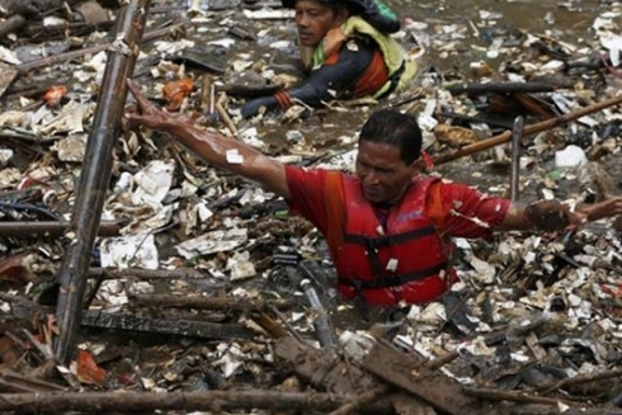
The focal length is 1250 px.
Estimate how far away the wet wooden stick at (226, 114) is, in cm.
888.3
